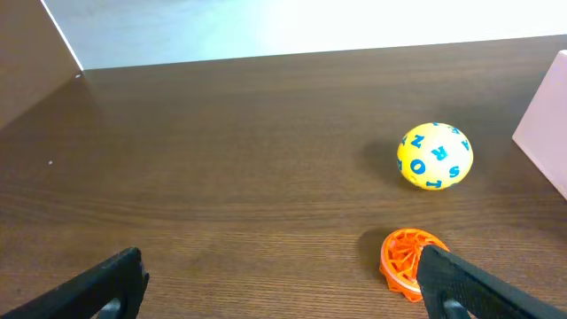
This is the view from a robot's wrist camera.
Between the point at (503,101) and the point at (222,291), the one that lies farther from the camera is the point at (503,101).
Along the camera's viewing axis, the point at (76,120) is 48.4 cm out.
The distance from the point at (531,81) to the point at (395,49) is 22.4 cm.
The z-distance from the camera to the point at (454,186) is 29.1 cm.
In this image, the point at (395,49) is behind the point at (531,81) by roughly 13.5 cm.
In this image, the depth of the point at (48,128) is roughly 47.4 cm.
